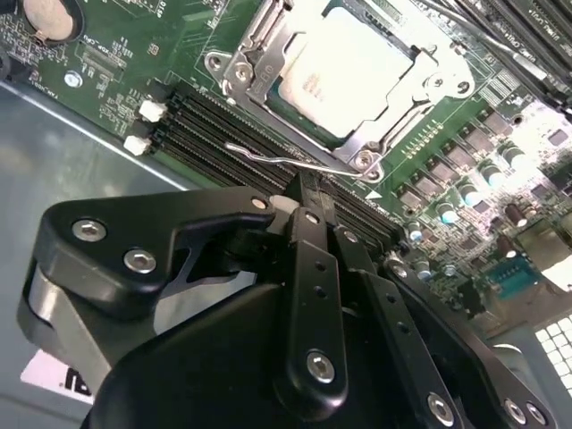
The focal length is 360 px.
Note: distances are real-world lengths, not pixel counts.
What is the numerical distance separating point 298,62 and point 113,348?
0.411ft

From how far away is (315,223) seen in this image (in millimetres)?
118

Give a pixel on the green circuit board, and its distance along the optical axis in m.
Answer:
(134, 44), 0.155 m

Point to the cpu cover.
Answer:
(393, 116)

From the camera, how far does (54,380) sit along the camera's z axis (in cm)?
10.2

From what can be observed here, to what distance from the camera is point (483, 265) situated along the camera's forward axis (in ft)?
0.693

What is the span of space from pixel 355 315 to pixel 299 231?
3.0 centimetres

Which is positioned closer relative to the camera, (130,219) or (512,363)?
(130,219)

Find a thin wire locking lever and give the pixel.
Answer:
(287, 162)

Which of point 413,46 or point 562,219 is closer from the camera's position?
point 413,46

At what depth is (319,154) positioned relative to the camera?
0.580 feet

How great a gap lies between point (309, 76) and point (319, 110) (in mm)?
15

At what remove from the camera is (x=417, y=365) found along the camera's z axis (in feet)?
0.239

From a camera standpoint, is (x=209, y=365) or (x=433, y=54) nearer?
(x=209, y=365)

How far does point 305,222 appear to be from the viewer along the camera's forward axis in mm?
115

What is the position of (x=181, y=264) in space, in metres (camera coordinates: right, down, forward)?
(-0.026, 0.013, 0.092)

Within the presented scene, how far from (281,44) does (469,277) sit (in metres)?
0.176

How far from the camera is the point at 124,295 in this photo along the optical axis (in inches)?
2.55

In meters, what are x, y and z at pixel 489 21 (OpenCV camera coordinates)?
(0.080, -0.075, 0.137)

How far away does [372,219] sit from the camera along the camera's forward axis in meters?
0.196
